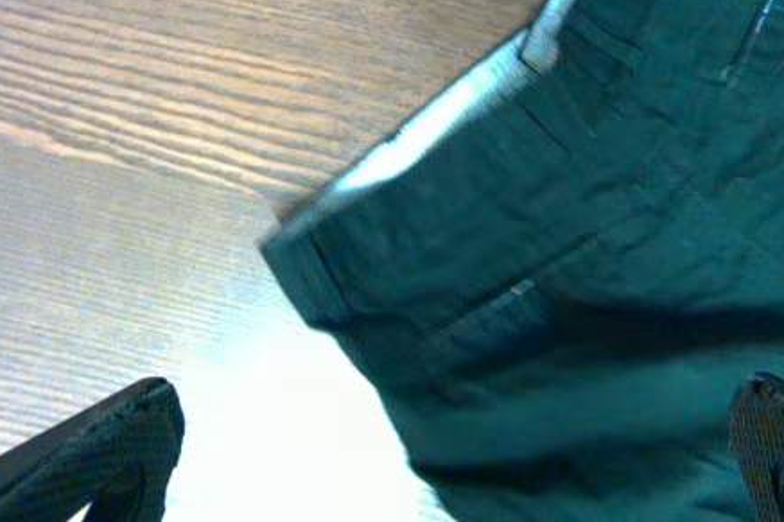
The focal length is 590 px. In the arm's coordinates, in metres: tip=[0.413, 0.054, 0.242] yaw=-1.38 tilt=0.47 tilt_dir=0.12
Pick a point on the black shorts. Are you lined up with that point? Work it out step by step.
Black shorts: pixel (727, 208)
Where the gripper would land: (441, 263)
Offset right in the picture: about 0.171 m
Offset up in the picture: about 0.033 m
Picture right, in the arm's axes = (cos(yaw), sin(yaw)) = (cos(-1.38), sin(-1.38)) = (0.190, -0.982)
Picture up, in the arm's axes = (-sin(yaw), cos(yaw)) = (0.982, 0.190)
Move = offset right * picture right + offset up * picture up = 0.171 * (0.190, -0.982) + 0.033 * (0.982, 0.190) = (0.065, -0.162) m
Goal = tip + move = (0.413, 0.054) + (0.065, -0.162) = (0.478, -0.108) m
Length of the move = sqrt(0.065^2 + (-0.162)^2) = 0.175 m
Lined up (within 0.02 m)? 0.175 >= 0.02, so no
